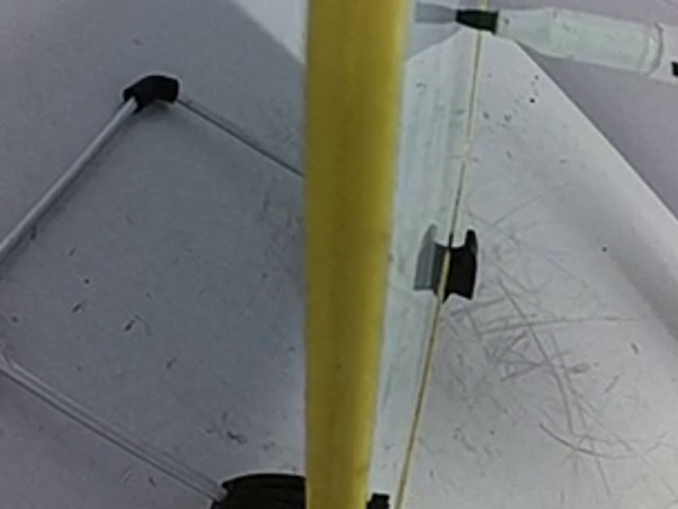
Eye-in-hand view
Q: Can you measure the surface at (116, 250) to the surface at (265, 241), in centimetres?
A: 6.9 cm
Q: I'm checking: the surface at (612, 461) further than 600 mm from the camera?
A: no
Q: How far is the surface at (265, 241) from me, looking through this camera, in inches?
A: 12.1 in
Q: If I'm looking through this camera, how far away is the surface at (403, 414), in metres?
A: 0.295 m
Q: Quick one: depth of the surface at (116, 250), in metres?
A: 0.258 m
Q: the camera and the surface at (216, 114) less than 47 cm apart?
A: yes
